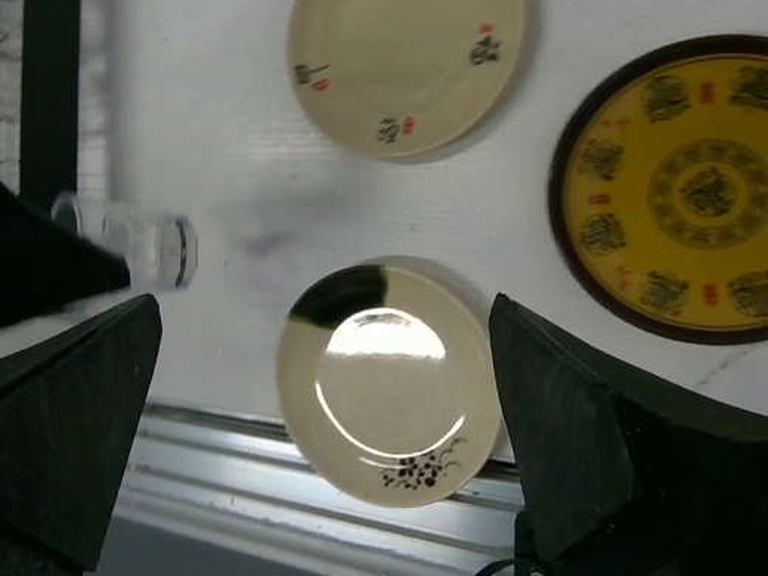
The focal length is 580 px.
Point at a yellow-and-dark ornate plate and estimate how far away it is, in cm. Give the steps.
Position in the image: (677, 189)
Endpoints: (676, 45), (676, 338)
Apparent span = 338 - 45 = 293 px
Actual span ≈ 14.9 cm
Distance = focal length · actual span / apparent span = 580 · 14.9 / 293 = 29.5 cm
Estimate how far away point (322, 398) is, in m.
0.392
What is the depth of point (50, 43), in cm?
43.1
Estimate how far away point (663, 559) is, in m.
0.069
